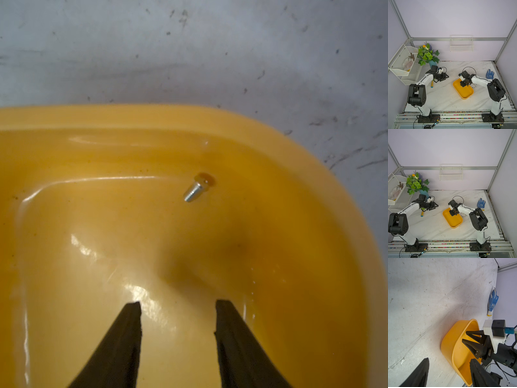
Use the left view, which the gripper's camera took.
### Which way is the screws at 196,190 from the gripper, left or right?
right

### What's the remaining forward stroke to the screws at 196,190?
4.1 centimetres

